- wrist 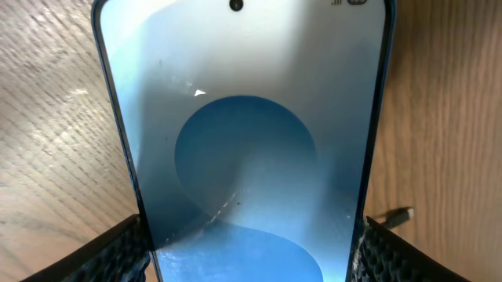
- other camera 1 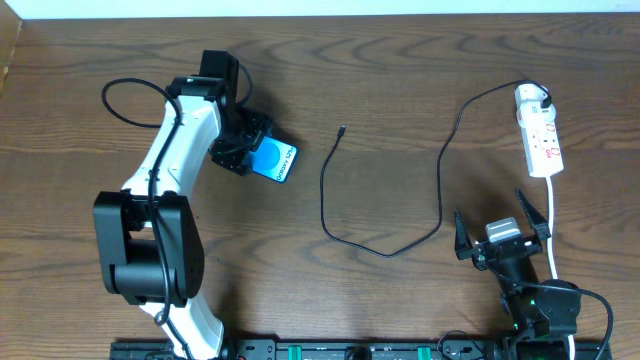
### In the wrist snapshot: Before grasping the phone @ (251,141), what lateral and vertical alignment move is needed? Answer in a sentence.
You'd go 0.000 m right and 0.040 m up.

